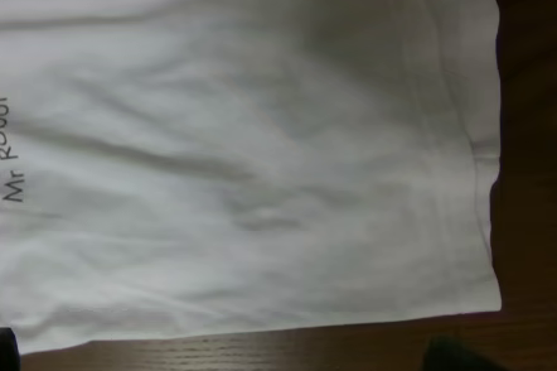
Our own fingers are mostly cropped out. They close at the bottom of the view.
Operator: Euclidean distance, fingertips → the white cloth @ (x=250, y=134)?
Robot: About 17.0 centimeters straight-line.
